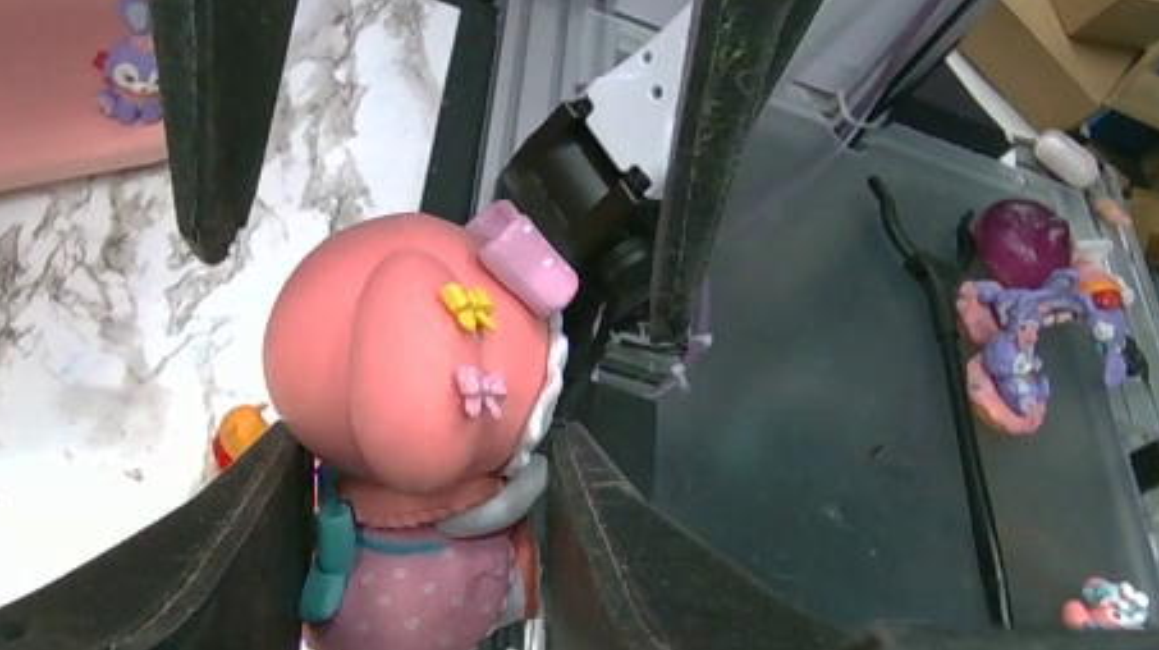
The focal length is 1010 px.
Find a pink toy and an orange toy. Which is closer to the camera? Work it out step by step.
Pink toy: at (418, 351), depth ≈ 11.1 cm
Orange toy: at (241, 418), depth ≈ 45.8 cm
Comparison: 11.1 < 45.8
Closer: pink toy
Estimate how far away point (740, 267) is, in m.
0.686
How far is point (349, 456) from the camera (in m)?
0.120
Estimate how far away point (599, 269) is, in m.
0.496
